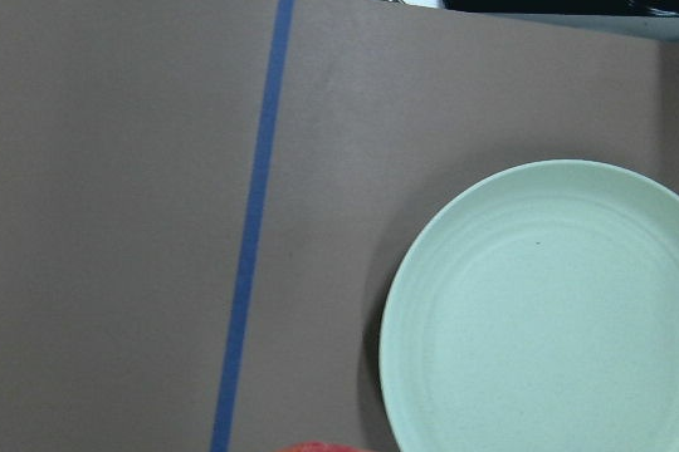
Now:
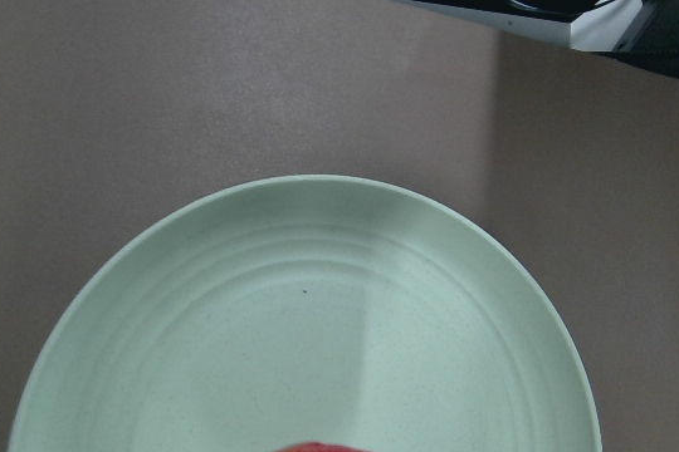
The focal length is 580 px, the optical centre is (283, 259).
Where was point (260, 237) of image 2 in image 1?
[507, 207]
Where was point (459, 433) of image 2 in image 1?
[654, 338]
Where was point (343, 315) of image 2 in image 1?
[565, 258]
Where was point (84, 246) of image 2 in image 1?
[386, 220]
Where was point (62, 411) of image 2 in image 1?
[399, 324]
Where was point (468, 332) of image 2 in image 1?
[657, 265]
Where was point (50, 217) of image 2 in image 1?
[363, 203]
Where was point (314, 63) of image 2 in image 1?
[526, 80]
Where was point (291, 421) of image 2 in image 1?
[535, 332]
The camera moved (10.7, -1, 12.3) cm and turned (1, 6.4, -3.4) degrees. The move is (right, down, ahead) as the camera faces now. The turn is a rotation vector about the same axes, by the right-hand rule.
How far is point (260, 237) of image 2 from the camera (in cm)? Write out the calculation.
Same point in image 1: (507, 207)
Lens distortion: small
With the camera's turn undone = (507, 207) rotated by (-1, -6.4, 3.4) degrees = (437, 230)
Disparity in x = 437 - 260 = 177 px
Pixels from centre = 437 - 283 = 154 px
Depth = (focal length * move right - pixels from centre * move ahead) / disparity = (580 * 10.7 - 154 * 12.3) / 177 = (6206 - 1894.2) / 177 = 4311.8 / 177 = 24.4 cm
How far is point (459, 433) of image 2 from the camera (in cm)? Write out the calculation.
Same point in image 1: (654, 338)
Lens distortion: small
With the camera's turn undone = (654, 338) rotated by (-1, -6.4, 3.4) degrees = (564, 362)
Disparity in x = 564 - 459 = 105 px
Pixels from centre = 564 - 283 = 281 px
Depth = (focal length * move right - pixels from centre * move ahead) / disparity = (580 * 10.7 - 281 * 12.3) / 105 = (6206 - 3456.3) / 105 = 2749.7 / 105 = 26.2 cm
